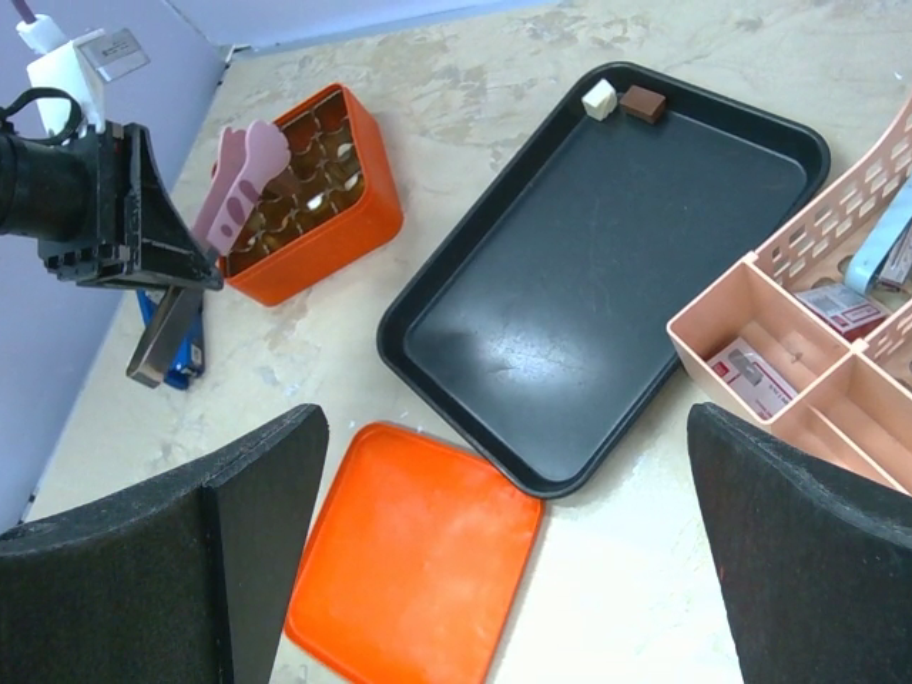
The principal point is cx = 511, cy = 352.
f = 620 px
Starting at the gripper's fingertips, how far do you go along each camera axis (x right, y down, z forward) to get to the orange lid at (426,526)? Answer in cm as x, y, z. [-6.5, 12.1, 33.5]
